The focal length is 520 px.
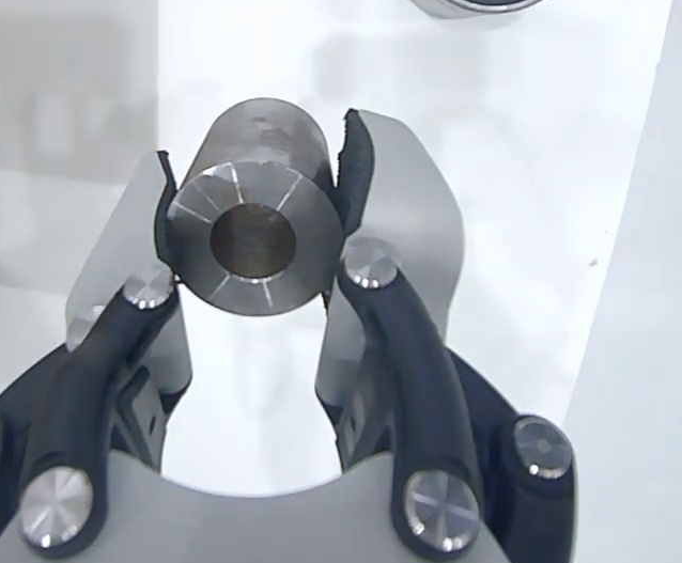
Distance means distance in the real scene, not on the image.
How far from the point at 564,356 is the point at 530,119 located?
11.9 cm

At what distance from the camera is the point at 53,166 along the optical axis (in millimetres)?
244

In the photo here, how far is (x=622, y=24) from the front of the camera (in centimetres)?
19.7

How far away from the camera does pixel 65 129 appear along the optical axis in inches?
9.22

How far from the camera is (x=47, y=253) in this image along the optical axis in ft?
0.879

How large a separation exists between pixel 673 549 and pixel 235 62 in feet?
4.129

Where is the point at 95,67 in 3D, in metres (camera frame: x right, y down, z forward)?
(-0.120, -0.101, 0.219)

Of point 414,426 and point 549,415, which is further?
point 549,415

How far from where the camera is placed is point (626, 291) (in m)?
0.896

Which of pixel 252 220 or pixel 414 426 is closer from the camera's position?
pixel 414 426

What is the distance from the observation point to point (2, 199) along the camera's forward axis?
254 mm

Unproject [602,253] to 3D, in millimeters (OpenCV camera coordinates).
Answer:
(116, -13, 245)

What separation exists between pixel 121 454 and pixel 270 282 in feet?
0.146

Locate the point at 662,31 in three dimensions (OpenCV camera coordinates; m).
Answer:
(0.129, -0.098, 0.197)

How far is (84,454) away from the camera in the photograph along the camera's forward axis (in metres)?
0.067

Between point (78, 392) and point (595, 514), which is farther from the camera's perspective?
point (595, 514)

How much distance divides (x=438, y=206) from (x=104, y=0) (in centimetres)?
20.3

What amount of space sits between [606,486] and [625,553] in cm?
16.6

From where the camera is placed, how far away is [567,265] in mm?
249

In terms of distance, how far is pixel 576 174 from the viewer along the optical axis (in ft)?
0.750

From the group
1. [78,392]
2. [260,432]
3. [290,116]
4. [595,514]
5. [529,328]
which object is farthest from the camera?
[595,514]

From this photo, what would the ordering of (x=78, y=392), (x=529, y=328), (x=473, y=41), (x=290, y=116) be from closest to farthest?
(x=78, y=392), (x=290, y=116), (x=473, y=41), (x=529, y=328)
